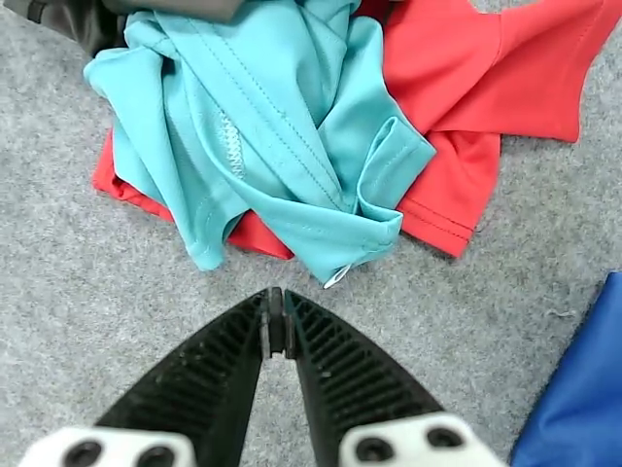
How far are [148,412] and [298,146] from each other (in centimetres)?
13.0

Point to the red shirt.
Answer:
(466, 88)

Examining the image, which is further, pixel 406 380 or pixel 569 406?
pixel 569 406

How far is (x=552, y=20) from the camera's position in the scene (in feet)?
0.689

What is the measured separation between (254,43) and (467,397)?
0.739 ft

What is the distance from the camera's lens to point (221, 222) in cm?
21.6

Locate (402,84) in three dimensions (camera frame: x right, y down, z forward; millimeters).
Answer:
(50, -69, 214)

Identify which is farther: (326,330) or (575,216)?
(575,216)

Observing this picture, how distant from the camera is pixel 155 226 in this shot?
0.248m

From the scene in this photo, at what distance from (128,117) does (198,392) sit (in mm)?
131

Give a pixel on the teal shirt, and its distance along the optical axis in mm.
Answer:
(282, 126), 184 mm

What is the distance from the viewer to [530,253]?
25.6cm

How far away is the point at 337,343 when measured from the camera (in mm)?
106

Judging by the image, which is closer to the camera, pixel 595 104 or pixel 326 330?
pixel 326 330

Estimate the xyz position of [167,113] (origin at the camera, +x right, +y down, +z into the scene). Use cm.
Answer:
(-5.5, -4.8, 18.4)

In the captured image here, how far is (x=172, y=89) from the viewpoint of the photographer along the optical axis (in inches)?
7.30

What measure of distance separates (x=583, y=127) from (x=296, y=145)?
6.87 inches

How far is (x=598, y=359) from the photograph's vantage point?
0.249 meters

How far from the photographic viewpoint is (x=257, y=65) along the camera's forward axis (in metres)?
0.177
